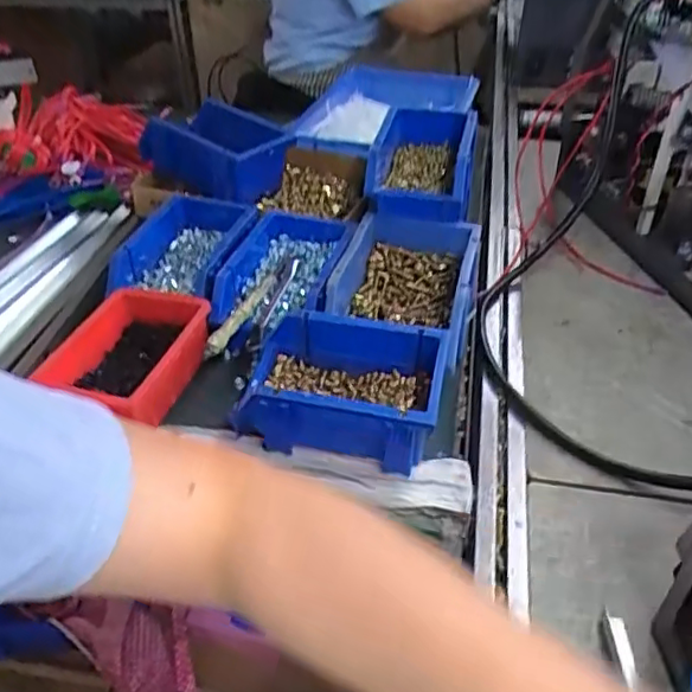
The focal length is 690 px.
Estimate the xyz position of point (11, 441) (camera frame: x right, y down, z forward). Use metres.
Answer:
(-0.116, 0.033, 0.239)

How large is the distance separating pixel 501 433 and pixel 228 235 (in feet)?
1.147

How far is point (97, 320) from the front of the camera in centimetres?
65.9

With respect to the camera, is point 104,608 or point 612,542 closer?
point 612,542

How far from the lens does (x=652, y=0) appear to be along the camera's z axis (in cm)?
75.0

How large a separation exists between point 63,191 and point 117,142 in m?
0.114

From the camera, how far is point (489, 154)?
112.7 centimetres

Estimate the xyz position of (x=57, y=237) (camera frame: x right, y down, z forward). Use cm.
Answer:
(-34.8, -13.1, 83.2)

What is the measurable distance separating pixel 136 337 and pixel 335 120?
1.732ft

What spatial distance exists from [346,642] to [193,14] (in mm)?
1953

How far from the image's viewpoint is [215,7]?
1.795 meters

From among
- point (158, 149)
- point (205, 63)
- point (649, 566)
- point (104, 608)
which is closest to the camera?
point (649, 566)

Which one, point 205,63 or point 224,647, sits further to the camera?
point 205,63

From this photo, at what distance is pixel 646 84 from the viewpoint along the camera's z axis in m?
0.898

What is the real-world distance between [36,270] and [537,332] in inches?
22.73

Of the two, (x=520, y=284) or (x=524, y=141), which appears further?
(x=524, y=141)

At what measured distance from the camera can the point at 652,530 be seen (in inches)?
20.81

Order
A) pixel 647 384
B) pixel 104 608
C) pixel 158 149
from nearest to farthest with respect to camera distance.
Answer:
pixel 647 384 → pixel 104 608 → pixel 158 149

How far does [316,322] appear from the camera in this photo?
0.579 m

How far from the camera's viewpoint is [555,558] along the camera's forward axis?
516 mm

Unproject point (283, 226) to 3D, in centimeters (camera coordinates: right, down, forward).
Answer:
(-6.6, -12.6, 73.0)

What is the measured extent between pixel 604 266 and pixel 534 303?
0.112m

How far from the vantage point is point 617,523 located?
0.538 metres
